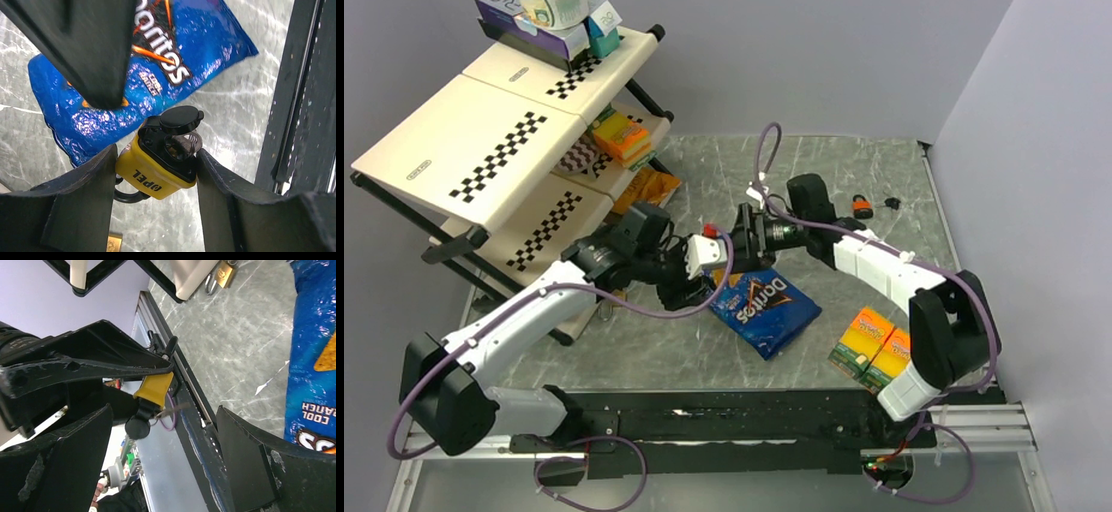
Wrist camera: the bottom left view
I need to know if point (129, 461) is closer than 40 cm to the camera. no
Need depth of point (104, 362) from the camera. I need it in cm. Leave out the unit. 15.7
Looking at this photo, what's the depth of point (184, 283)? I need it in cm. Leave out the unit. 40.7
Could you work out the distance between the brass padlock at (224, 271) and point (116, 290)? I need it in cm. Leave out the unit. 43.4
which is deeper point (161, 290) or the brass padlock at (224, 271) point (161, 290)
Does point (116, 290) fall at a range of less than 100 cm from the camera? yes
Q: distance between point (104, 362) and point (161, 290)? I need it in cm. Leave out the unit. 47.3
